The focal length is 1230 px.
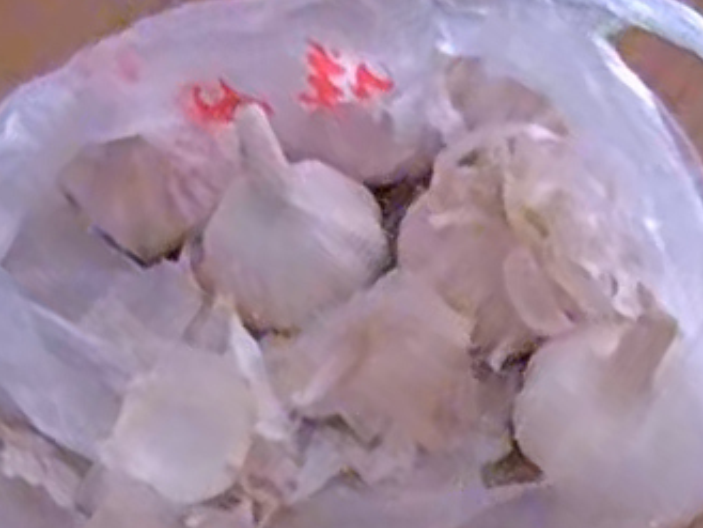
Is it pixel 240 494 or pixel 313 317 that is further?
pixel 313 317

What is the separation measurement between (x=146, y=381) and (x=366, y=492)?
6.6 centimetres

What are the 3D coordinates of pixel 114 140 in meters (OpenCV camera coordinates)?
(-0.070, -0.037, 0.366)

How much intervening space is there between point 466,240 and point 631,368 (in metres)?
0.06

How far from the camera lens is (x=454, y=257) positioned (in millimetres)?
346

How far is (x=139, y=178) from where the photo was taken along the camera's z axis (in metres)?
0.37

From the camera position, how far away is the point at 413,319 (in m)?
0.33

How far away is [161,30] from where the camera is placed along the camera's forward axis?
35.1cm

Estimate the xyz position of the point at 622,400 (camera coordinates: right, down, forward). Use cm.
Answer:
(6.7, 3.4, 30.5)

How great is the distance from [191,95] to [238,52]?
0.062 ft

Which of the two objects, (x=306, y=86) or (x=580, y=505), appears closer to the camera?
(x=580, y=505)

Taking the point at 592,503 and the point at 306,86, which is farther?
the point at 306,86

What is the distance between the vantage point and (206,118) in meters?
0.36

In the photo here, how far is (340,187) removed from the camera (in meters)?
0.37

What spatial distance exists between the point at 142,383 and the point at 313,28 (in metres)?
0.11

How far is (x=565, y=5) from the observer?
0.989 ft

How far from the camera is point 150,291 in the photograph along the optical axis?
14.79 inches

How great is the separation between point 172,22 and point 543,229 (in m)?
0.12

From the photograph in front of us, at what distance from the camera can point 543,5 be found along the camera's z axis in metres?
0.30

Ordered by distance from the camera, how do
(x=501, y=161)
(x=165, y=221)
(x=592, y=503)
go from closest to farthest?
(x=592, y=503) → (x=501, y=161) → (x=165, y=221)

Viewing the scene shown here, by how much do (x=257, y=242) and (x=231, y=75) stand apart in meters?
0.05

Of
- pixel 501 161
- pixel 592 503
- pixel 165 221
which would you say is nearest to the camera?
pixel 592 503

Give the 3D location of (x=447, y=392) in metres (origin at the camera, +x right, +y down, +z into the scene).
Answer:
(0.026, 0.035, 0.334)
